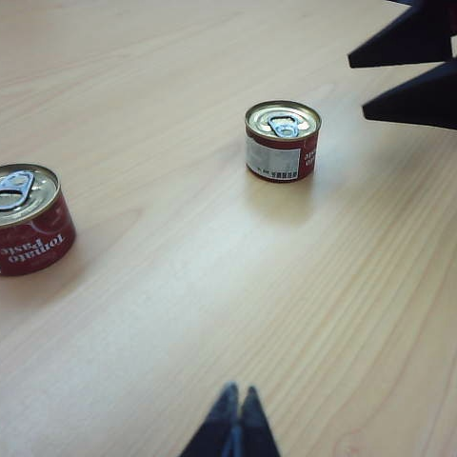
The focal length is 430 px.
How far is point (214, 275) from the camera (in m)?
0.246
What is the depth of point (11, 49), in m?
0.465
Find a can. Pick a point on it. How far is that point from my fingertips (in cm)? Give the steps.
Where the fingertips would meet: pixel (240, 402), depth ≈ 9.5 cm
Can: pixel (22, 228), depth ≈ 22.2 cm
Ahead = object depth − fingertip depth = 22.2 − 9.5 = 12.7 cm
Right of the fingertips ≈ -12.4 cm
Down from the fingertips ≈ -3.9 cm
Straight-line distance = √(ahead² + right² + down²) = √(12.7² + (-12.4)² + (-3.9)²) = 18.2 cm
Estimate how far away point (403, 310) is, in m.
0.233
